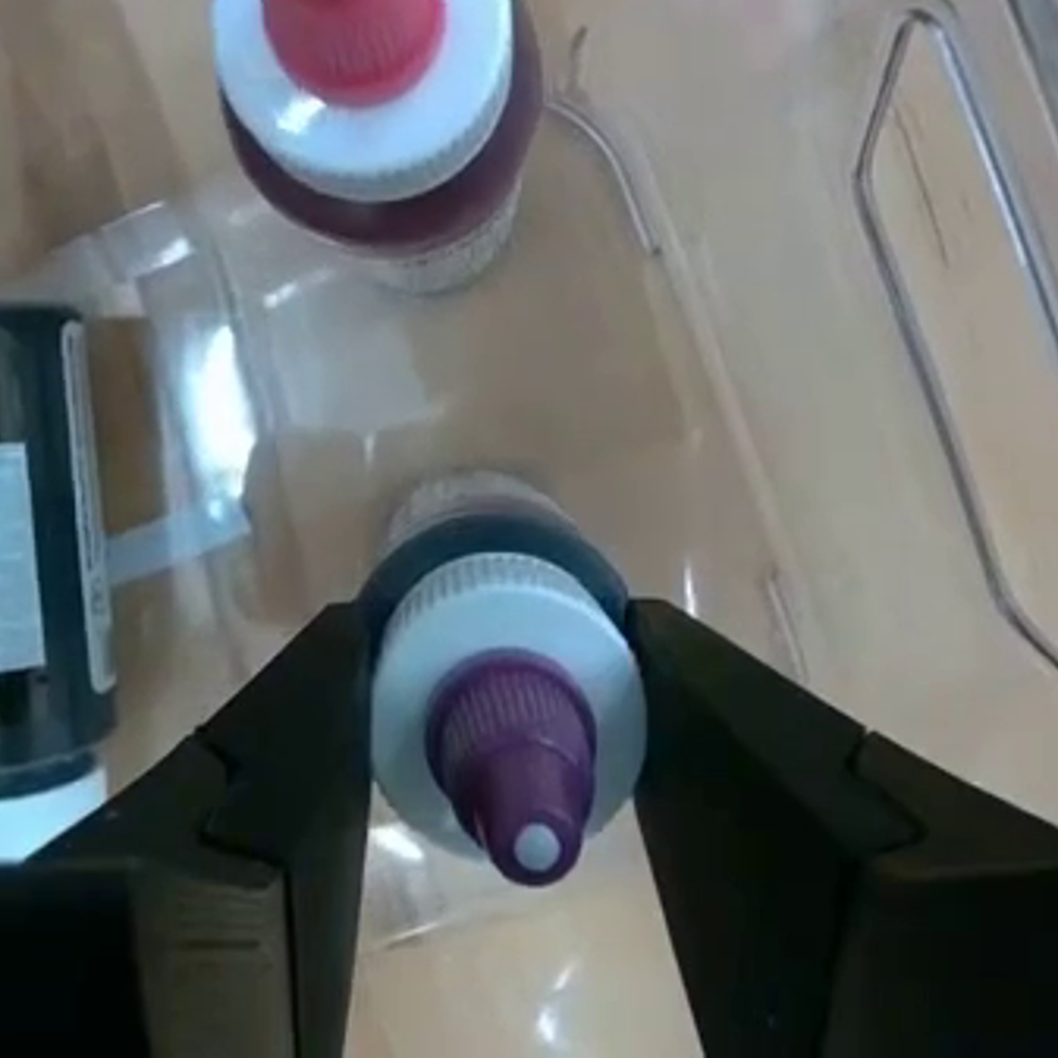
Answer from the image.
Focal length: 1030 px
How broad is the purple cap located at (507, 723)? 1.3 centimeters
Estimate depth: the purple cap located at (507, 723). 8.6 centimeters
